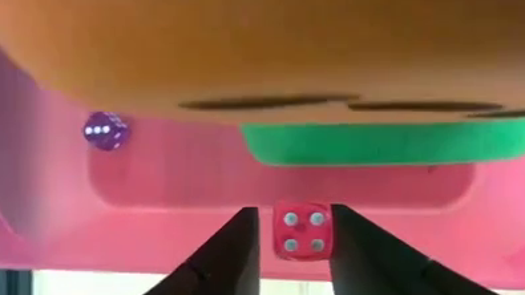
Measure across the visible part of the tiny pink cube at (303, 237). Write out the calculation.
Actual size ≈ 1.3 cm
Endpoints: (303, 203), (303, 261)
Size in pixels = 261 - 203 = 58 px
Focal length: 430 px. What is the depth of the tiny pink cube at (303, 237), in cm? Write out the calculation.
Depth = focal length × actual size / size in pixels = 430 × 1.3 / 58 = 9.6 cm
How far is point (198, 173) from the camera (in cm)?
18.9
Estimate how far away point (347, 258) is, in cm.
8.8
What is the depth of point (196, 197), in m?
0.189
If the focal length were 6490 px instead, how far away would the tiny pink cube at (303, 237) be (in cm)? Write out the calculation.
Depth = focal length × actual size / size in pixels = 6490 × 1.3 / 58 = 145.5 cm
